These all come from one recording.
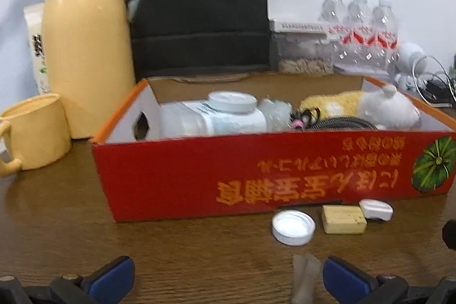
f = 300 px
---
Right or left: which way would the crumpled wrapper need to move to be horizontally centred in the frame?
Left
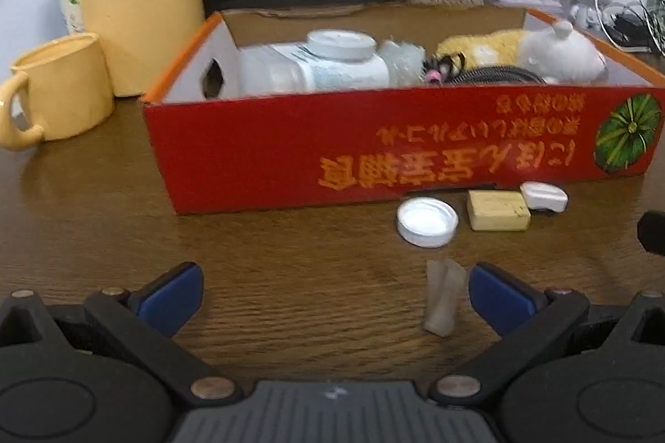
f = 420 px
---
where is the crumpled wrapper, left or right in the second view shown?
Right
